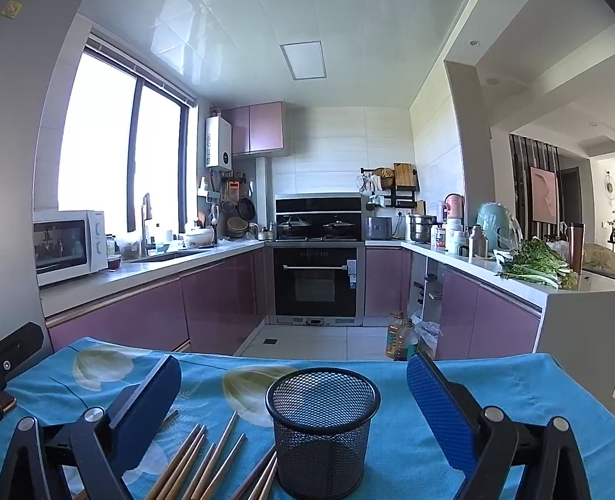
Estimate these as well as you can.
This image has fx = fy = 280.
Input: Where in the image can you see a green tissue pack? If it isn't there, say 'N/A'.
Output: N/A
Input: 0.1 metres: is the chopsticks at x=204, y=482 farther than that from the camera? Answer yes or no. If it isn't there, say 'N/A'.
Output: Yes
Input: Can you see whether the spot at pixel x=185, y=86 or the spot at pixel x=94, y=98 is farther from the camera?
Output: The spot at pixel x=185, y=86
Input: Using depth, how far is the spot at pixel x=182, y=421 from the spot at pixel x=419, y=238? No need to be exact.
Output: 2.1 metres
